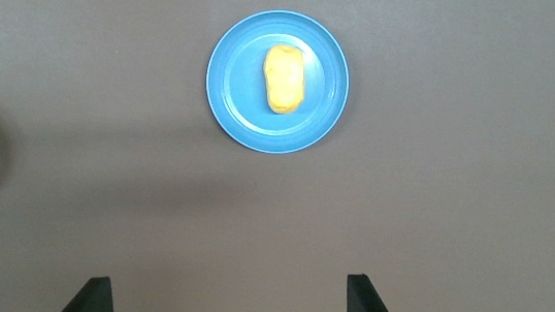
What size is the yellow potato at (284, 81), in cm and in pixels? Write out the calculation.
Physical size ≈ 9.2 cm
Endpoints: (284, 44), (284, 113)
Size in pixels = 113 - 44 = 69 px
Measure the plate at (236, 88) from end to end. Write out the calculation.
Physical size ≈ 20.0 cm
Endpoints: (277, 10), (277, 153)
Size in pixels = 153 - 10 = 143 px
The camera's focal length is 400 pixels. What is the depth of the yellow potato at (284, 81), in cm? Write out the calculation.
Depth = focal length * physical size / size in pixels = 400 * 9.2 / 69 = 53.3 cm
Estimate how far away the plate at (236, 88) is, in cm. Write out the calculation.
Depth = focal length * physical size / size in pixels = 400 * 20.0 / 143 = 55.9 cm
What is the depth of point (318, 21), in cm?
56.1
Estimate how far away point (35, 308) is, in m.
0.656
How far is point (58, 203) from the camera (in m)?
0.623
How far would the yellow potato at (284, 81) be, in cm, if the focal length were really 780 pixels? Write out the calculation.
Depth = focal length * physical size / size in pixels = 780 * 9.2 / 69 = 104.0 cm
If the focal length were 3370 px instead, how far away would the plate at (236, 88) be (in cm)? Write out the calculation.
Depth = focal length * physical size / size in pixels = 3370 * 20.0 / 143 = 471.3 cm
